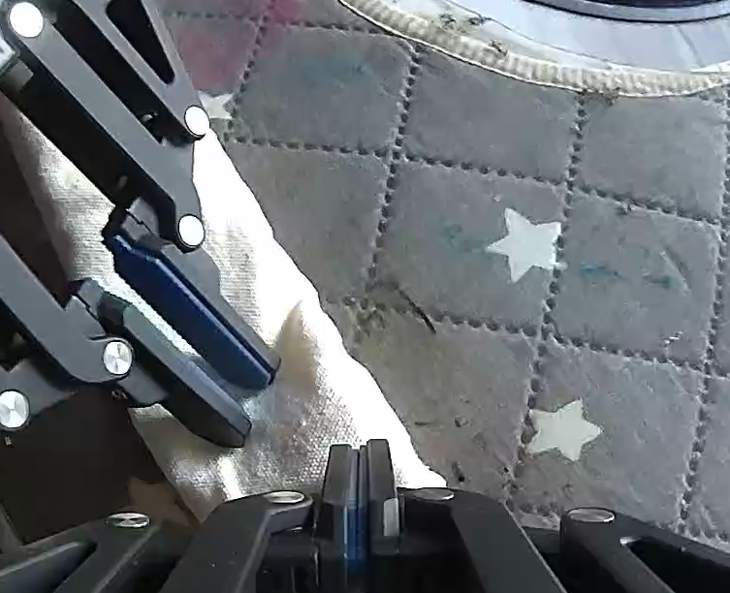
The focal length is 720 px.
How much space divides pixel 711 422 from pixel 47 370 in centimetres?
18.7

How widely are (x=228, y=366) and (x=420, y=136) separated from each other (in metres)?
0.104

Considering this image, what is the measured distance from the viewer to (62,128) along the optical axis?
14.9 cm

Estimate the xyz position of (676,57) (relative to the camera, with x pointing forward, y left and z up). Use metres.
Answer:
(0.249, -0.120, 0.092)

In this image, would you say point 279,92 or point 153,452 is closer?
point 153,452

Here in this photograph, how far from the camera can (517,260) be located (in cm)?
22.1

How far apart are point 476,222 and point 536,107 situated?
5.0cm

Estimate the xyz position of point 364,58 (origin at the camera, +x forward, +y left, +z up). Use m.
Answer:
(0.245, 0.000, 0.084)

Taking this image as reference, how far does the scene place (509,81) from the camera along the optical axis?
242 mm

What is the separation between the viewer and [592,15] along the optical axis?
25.5 centimetres

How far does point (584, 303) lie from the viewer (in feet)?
0.712

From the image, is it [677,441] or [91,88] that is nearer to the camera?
[91,88]

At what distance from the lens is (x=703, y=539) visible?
19.3 cm

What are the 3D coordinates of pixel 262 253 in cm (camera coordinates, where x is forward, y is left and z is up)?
(20.8, 3.0, 1.3)

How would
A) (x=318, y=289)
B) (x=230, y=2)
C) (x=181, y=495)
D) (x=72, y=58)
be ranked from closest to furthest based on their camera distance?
(x=72, y=58), (x=181, y=495), (x=318, y=289), (x=230, y=2)

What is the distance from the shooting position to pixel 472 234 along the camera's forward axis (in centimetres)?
22.4

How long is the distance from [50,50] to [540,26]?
0.183 metres

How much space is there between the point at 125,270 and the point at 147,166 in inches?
0.97

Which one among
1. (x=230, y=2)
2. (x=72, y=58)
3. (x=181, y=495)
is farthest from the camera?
(x=230, y=2)

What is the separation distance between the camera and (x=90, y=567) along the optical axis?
0.079m

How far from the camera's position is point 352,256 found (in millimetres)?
222

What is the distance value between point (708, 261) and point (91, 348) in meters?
0.190

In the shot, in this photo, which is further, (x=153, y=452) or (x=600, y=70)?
(x=600, y=70)
